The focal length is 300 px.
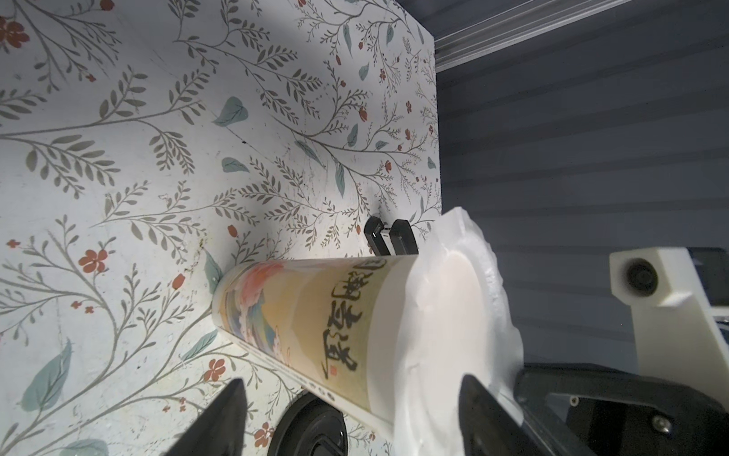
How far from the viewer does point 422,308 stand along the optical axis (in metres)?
0.114

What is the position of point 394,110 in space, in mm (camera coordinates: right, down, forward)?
(41, -152, 417)

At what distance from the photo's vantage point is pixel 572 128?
465 mm

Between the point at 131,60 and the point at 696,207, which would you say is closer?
the point at 131,60

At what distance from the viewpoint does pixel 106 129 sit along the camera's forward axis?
16.9 centimetres

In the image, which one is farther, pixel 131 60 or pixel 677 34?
pixel 677 34

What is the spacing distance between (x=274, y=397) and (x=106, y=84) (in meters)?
0.246

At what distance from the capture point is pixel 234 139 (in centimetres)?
23.3

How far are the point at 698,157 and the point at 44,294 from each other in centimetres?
63.6

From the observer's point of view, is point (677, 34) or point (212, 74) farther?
point (677, 34)

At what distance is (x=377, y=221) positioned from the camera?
356 mm

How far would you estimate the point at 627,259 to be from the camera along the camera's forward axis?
0.195m

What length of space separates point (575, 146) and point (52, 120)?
1.885ft

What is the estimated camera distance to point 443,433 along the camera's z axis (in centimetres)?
12.6

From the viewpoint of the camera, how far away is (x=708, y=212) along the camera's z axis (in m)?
0.391

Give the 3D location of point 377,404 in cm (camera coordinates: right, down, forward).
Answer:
(0.5, 6.1, 11.5)

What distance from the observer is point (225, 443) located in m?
0.078

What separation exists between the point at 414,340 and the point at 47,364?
0.188 metres

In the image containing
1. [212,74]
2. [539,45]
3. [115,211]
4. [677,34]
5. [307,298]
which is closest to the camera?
[307,298]

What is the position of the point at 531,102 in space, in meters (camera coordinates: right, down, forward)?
(0.265, -0.189, 0.495)

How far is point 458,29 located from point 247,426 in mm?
595

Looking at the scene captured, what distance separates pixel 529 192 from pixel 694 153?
0.598ft

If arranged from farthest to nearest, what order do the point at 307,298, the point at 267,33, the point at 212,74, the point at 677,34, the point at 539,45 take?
the point at 539,45 > the point at 677,34 > the point at 267,33 > the point at 212,74 > the point at 307,298
